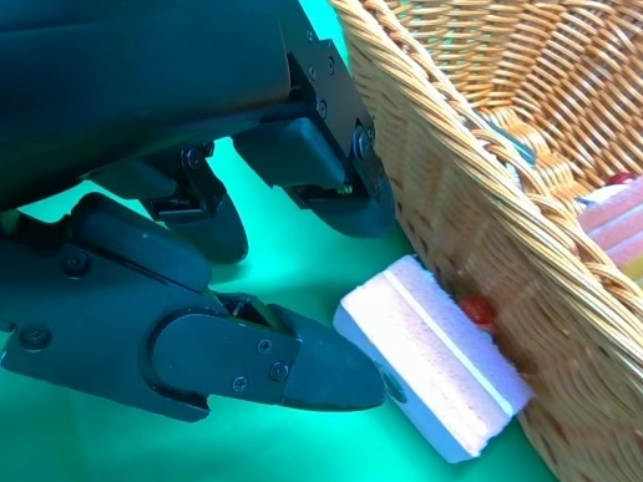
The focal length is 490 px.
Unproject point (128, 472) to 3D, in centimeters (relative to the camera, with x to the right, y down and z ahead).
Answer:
(-6.0, 7.3, 15.0)

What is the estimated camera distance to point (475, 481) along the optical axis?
0.176 meters

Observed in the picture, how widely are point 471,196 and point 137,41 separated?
118mm

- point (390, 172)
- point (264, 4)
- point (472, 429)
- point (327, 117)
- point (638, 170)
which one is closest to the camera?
point (264, 4)

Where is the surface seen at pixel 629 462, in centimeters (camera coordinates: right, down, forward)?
(8.8, 6.3, 14.1)

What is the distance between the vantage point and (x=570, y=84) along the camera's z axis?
297mm

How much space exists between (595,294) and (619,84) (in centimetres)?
21.2

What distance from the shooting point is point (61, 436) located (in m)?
0.150

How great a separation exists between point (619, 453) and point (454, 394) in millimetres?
48

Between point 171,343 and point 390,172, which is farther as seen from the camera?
point 390,172

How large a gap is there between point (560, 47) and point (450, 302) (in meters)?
0.203

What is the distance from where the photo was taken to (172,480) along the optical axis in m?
0.152

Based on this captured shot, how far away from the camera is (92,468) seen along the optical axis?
147 millimetres

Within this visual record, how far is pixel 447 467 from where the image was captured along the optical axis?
0.177m

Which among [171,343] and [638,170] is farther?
[638,170]

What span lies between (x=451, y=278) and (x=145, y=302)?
0.145 meters

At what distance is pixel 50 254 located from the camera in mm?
85

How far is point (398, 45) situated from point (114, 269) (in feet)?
0.415

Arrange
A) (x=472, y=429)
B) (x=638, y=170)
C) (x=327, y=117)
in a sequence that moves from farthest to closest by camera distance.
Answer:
(x=638, y=170) > (x=472, y=429) > (x=327, y=117)

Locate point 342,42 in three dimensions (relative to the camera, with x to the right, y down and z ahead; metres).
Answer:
(0.013, -0.130, 0.320)

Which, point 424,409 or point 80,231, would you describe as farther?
point 424,409

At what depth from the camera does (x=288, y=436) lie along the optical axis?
0.553 feet

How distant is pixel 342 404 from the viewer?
12.4 centimetres
